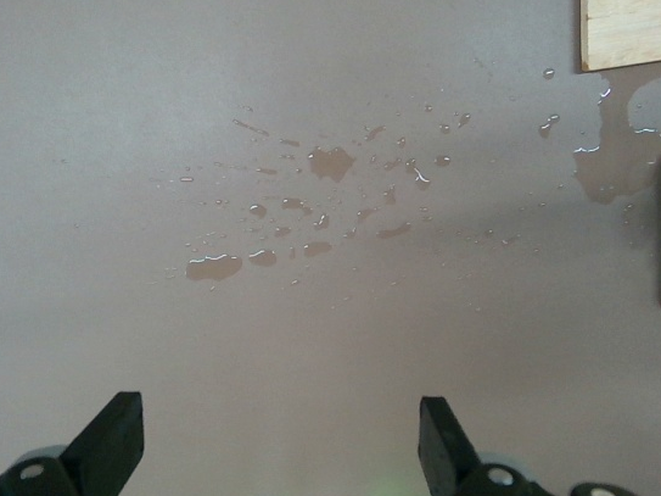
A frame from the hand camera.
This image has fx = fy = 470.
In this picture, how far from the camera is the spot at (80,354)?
62.9 centimetres

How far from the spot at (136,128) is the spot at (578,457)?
74.4 centimetres

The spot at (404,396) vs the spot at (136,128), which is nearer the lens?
The spot at (136,128)

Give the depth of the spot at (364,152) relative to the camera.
56.7 centimetres

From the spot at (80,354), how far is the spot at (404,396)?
44.7 centimetres

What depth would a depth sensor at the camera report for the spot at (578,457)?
68.3 centimetres

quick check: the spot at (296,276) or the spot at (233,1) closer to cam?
The spot at (233,1)

